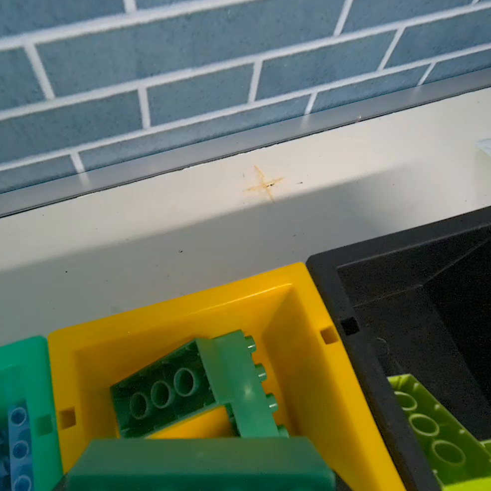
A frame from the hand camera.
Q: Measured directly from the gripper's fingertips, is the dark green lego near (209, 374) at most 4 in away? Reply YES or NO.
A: YES
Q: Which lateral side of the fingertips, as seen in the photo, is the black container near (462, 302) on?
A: right
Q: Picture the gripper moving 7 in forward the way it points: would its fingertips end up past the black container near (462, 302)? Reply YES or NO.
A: YES
